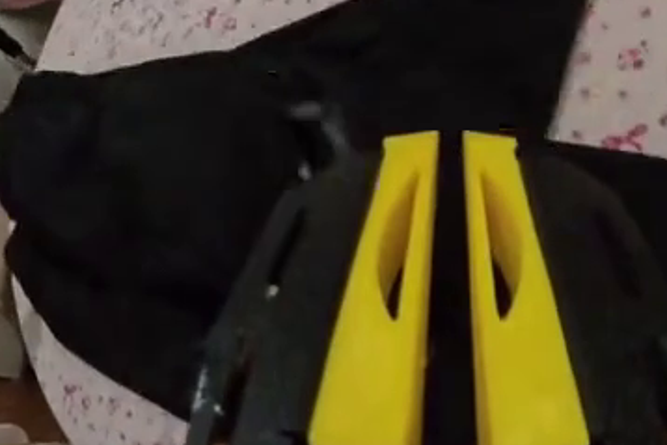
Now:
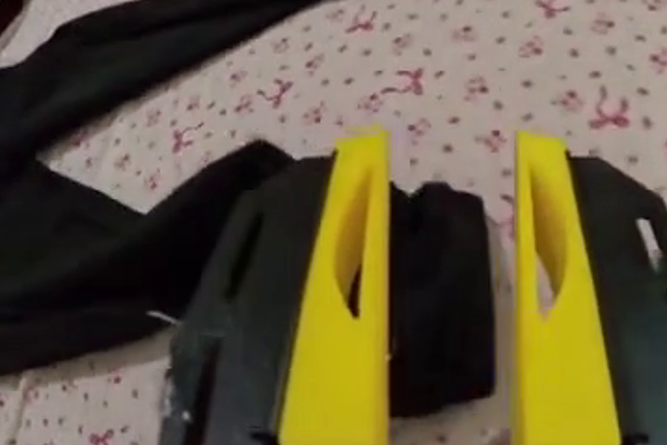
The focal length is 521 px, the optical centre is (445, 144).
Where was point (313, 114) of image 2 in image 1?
[632, 54]
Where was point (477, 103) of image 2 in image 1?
out of view
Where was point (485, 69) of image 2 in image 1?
out of view
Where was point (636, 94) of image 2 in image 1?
out of view
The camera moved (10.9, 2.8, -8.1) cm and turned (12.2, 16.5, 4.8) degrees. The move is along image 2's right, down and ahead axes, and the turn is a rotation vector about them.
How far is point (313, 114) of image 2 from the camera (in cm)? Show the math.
In image 1: (632, 54)
Lens distortion: too large to triangulate
Depth by eye ≈ 36.1 cm
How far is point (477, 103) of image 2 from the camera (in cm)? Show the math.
In image 1: out of view, so can't triangulate
Depth by eye ≈ 33.3 cm
